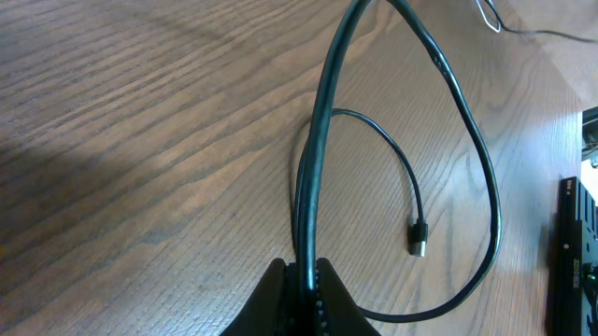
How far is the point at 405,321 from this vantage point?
0.25 metres

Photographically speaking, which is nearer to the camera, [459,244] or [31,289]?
[31,289]

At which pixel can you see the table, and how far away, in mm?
(140,140), 188 mm

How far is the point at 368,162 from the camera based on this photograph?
0.938 ft

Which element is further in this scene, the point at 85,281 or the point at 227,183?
the point at 227,183

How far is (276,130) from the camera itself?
24.4cm

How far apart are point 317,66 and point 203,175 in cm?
15.9

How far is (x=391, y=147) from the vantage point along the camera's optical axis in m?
0.31

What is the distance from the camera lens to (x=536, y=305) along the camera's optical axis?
358mm

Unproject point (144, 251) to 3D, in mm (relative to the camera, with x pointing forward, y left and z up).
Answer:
(171, 89, -47)

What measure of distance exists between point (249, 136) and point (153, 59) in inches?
3.32

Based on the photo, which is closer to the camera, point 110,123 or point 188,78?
point 110,123

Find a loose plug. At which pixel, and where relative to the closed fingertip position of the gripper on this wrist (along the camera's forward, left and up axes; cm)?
(418, 238), offset (18.1, -10.7, -3.0)

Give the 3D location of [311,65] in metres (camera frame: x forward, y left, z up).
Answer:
(0.289, -0.010, 0.098)

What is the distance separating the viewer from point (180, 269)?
17.7 cm

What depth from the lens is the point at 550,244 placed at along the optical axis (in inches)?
16.76

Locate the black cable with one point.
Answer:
(322, 121)

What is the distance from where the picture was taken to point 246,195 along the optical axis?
0.21 metres

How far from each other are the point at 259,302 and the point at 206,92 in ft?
0.61

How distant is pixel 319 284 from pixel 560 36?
922 mm
